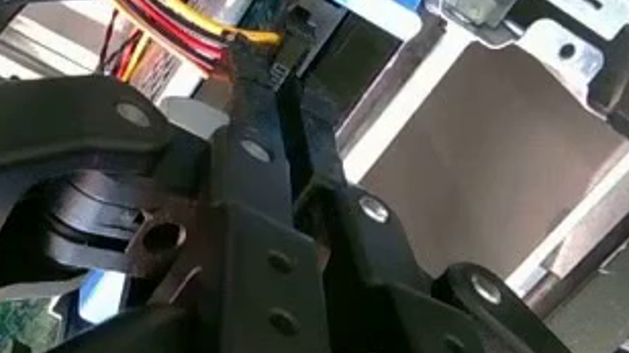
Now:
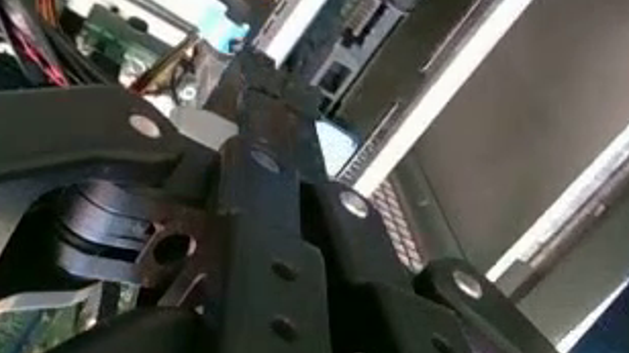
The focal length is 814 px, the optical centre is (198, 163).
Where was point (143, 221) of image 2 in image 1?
moved
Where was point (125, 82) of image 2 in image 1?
hidden
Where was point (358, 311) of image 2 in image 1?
on the gripper
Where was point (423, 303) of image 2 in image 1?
on the gripper
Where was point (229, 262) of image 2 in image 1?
on the gripper
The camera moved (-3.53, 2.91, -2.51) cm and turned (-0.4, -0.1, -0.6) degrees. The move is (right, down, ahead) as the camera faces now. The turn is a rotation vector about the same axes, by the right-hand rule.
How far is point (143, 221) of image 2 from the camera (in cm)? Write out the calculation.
Match in image 1: it moved, so can't triangulate
Depth: about 11.2 cm
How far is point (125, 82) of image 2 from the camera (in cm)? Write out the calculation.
Match in image 1: hidden, so can't triangulate
Depth: about 34.8 cm
